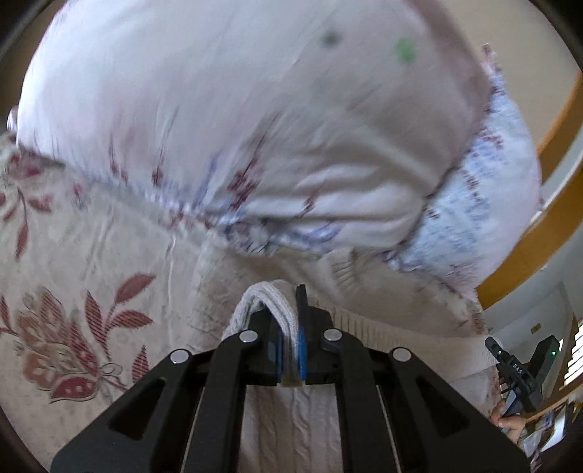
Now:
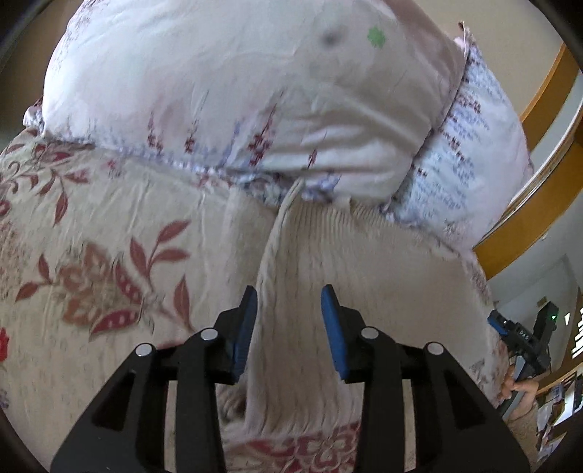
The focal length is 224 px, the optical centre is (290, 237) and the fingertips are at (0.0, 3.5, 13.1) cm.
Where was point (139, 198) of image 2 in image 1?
[100, 239]
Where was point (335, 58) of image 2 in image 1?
[348, 76]
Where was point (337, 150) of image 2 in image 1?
[342, 195]
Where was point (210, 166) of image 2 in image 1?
[186, 202]
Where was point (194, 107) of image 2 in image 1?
[160, 131]
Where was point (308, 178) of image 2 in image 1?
[303, 225]
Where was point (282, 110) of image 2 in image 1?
[274, 142]
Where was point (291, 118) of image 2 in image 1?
[285, 153]
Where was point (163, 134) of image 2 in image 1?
[126, 163]
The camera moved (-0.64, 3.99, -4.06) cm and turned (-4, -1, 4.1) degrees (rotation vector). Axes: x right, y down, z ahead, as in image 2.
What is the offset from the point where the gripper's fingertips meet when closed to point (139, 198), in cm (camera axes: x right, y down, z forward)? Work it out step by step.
Match in image 1: (100, 239)
Lens distortion: too large to triangulate
Estimated depth ≈ 17.2 cm
Right of the camera ≈ -14.1 cm
Down from the camera ≈ -3.7 cm
Offset = (right, down, depth) − fingertips = (-14.1, -3.7, 17.2) − (0.0, 3.5, 13.1) = (-14.1, -7.2, 4.1) cm
Between the fingers? no
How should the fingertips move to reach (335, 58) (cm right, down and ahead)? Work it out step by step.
Match in image 1: (348, 76)
Lens distortion: too large to triangulate
Estimated depth ≈ 14.2 cm
Right of the camera ≈ 3.8 cm
Down from the camera ≈ -15.2 cm
Offset = (right, down, depth) − fingertips = (3.8, -15.2, 14.2) − (0.0, 3.5, 13.1) = (3.8, -18.7, 1.1) cm
Between the fingers? no
